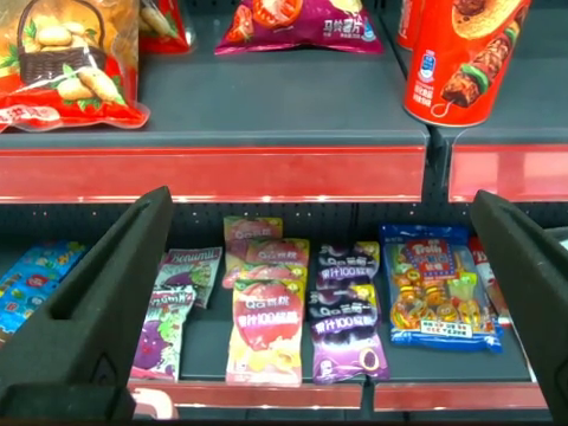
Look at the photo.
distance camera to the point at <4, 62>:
291 mm
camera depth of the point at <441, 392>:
536 mm
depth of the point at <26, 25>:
296 mm
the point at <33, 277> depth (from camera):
681 mm
